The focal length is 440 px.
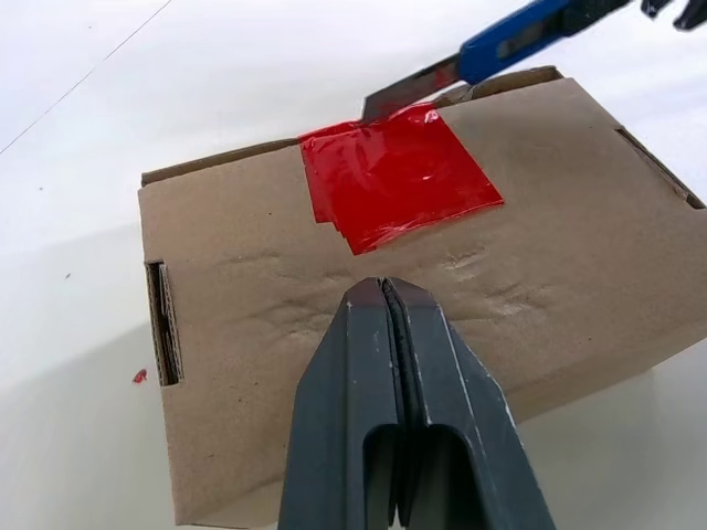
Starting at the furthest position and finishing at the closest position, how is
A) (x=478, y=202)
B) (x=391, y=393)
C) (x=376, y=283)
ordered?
(x=478, y=202)
(x=376, y=283)
(x=391, y=393)

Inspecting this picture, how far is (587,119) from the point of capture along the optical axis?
13.8cm

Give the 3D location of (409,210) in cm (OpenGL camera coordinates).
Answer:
(1.6, 1.6, -12.2)

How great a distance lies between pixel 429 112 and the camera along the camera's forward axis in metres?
0.142

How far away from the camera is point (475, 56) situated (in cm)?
14.9

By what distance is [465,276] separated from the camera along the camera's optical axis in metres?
0.111

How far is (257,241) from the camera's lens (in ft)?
0.390

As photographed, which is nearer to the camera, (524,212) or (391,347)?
(391,347)

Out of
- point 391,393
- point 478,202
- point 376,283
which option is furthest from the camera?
point 478,202

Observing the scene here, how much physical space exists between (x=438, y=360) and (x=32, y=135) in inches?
11.78

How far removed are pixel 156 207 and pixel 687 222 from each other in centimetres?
14.5

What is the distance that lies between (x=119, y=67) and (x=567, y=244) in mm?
312

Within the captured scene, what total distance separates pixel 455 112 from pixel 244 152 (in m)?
0.070

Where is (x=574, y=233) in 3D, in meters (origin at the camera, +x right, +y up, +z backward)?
(0.058, 0.009, -0.114)

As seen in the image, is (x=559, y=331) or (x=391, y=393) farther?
(x=559, y=331)

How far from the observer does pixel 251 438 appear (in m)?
0.087

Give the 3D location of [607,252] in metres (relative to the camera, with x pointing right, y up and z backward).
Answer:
(0.065, 0.004, -0.110)

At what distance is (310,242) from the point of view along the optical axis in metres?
0.118

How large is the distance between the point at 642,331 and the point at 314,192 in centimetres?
9.1

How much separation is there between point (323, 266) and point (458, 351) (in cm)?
5.3

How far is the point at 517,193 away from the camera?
0.125 m

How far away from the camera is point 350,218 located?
122 millimetres

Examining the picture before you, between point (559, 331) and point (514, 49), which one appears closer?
point (559, 331)
